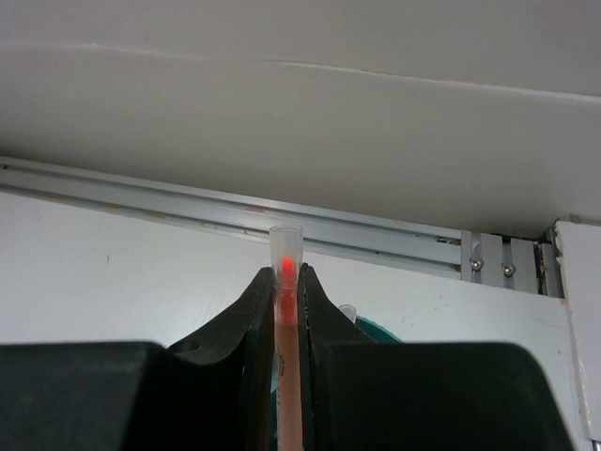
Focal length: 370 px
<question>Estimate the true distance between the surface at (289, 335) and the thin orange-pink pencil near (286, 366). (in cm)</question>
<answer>~1.2 cm</answer>
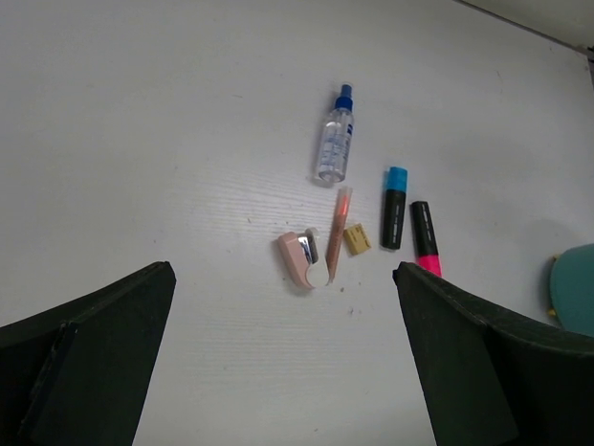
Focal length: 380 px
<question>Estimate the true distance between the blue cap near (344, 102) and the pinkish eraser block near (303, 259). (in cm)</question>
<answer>~20.5 cm</answer>
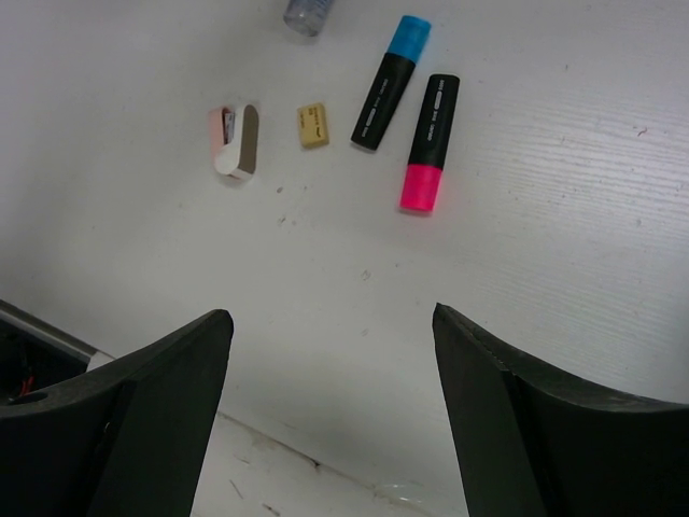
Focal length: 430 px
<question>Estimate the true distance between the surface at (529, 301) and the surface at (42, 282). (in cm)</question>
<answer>~49.1 cm</answer>
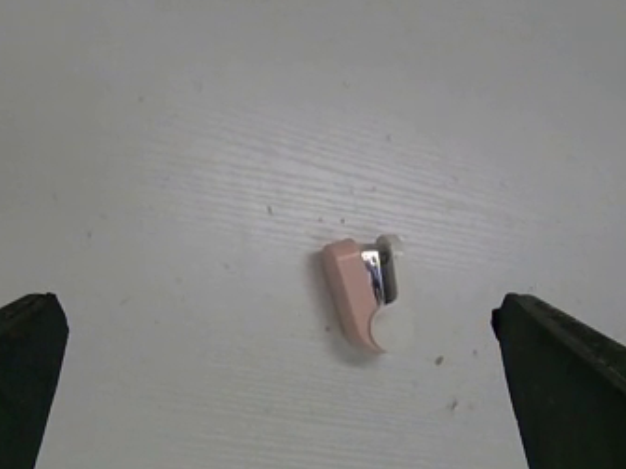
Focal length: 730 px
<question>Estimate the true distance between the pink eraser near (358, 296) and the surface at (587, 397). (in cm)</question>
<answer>~28.4 cm</answer>
